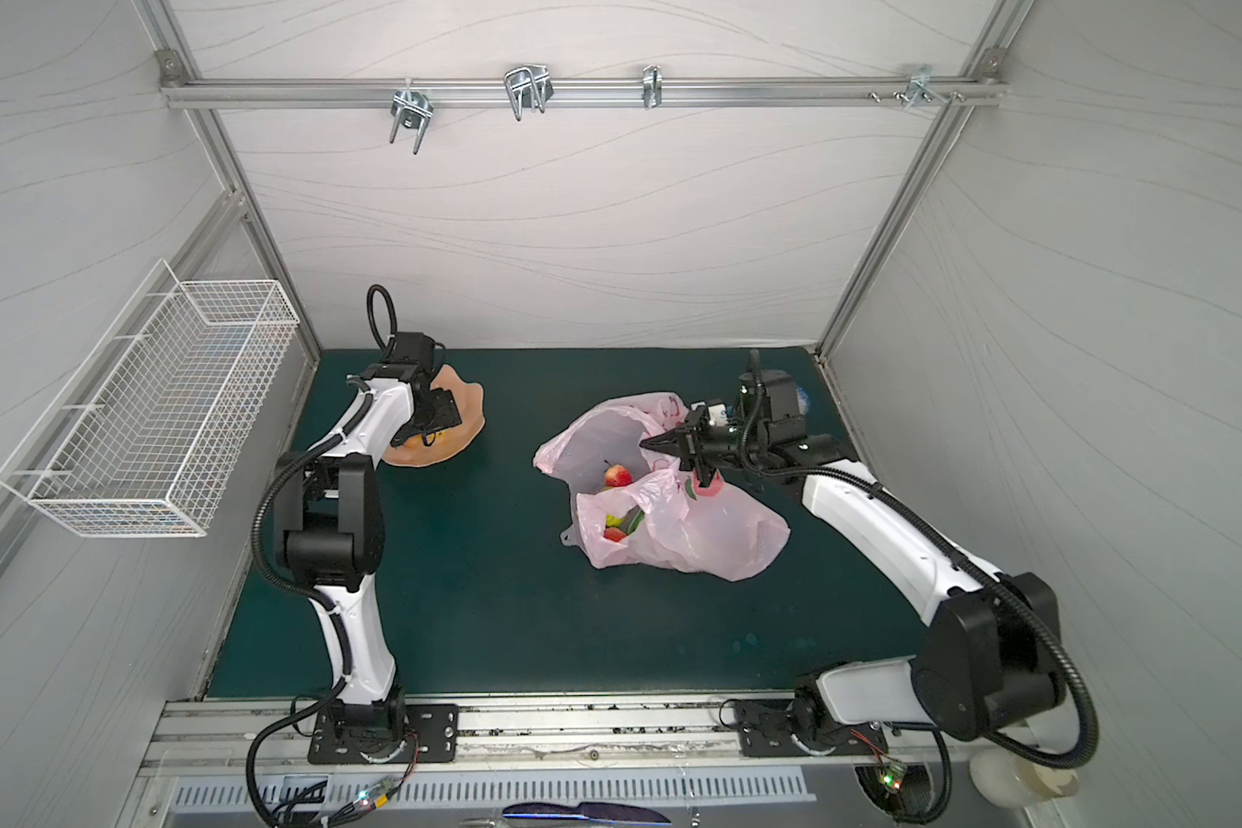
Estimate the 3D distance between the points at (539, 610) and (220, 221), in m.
0.824
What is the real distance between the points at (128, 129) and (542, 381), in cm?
73.6
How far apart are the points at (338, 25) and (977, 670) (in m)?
1.056
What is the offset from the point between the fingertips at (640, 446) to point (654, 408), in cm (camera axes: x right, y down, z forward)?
3.3, -5.6, 6.3
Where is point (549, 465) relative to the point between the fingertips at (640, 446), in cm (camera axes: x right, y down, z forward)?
-13.8, 3.8, 7.3
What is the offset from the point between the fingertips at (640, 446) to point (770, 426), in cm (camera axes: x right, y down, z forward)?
13.2, -3.7, -15.4
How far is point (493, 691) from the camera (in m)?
0.803
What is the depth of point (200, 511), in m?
0.596
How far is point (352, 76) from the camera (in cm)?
83.3
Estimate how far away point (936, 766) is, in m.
0.719
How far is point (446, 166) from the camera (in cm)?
93.0
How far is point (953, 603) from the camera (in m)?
0.430
